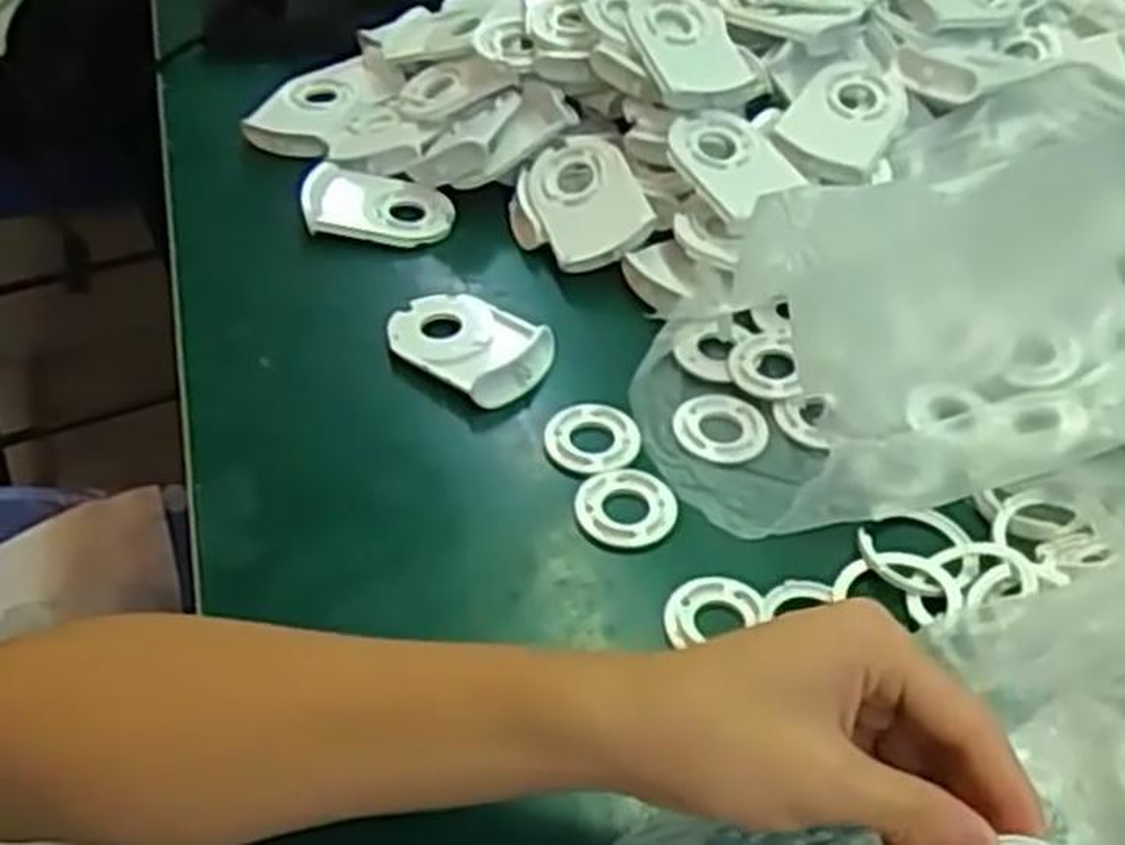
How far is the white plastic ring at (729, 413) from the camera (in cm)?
55.4
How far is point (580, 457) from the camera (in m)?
0.540
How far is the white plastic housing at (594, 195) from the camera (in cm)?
64.5
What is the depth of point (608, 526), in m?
0.511
